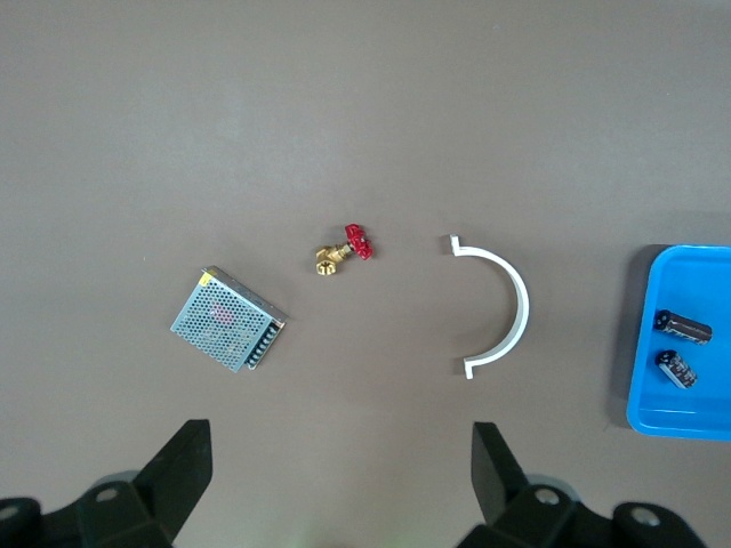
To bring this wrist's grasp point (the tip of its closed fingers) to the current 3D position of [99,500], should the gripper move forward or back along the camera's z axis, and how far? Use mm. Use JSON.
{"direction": "back", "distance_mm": 61}

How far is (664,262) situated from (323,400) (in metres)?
0.49

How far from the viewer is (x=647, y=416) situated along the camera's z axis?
0.62m

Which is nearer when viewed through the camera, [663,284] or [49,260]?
[663,284]

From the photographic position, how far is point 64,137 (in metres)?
0.60

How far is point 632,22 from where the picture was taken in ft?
1.77

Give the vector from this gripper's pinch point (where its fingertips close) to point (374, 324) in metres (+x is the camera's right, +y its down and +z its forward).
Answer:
(0.017, 0.003, 0.463)

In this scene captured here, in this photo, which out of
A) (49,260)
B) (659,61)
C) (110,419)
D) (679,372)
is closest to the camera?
(659,61)

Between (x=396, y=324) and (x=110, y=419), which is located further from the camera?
(x=110, y=419)

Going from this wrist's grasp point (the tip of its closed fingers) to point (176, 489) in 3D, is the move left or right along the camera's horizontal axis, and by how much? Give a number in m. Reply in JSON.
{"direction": "left", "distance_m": 0.045}

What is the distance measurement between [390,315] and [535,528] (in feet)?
1.74

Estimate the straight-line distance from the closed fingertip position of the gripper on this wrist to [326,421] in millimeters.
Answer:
519

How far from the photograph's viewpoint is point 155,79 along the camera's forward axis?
581 mm

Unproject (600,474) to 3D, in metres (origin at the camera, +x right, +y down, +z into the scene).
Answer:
(0.343, 0.290, 0.651)

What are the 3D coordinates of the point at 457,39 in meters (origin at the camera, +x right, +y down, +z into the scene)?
(0.111, -0.301, 0.553)

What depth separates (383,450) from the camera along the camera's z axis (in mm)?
662

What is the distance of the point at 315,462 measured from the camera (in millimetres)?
672

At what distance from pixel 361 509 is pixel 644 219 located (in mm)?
585

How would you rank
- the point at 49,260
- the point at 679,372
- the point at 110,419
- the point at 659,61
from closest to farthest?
the point at 659,61 → the point at 679,372 → the point at 49,260 → the point at 110,419

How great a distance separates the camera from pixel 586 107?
0.56 meters

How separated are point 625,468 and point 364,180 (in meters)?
0.56

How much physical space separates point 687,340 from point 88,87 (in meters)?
0.88

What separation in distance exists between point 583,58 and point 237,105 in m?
0.45

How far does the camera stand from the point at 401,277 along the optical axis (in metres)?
0.61

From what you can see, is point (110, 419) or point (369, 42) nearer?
point (369, 42)

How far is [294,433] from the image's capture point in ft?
2.18

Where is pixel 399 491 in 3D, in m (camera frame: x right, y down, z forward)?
(0.046, 0.325, 0.673)
